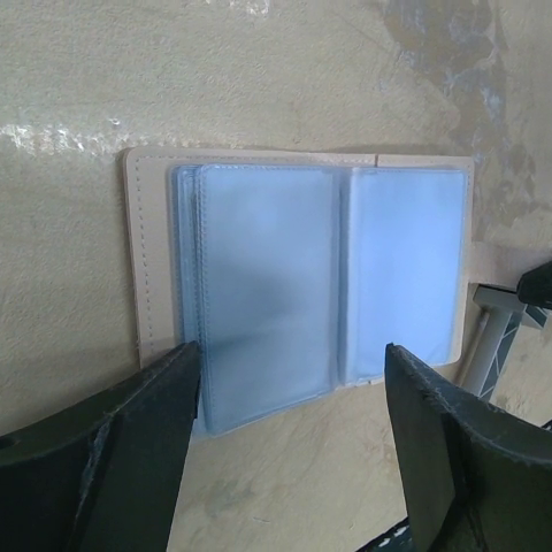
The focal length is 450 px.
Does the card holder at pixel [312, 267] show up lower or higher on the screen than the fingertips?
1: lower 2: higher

2

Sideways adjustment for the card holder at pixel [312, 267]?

Right: 0.3in

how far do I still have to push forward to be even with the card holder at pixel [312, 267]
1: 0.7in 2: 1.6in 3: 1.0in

2

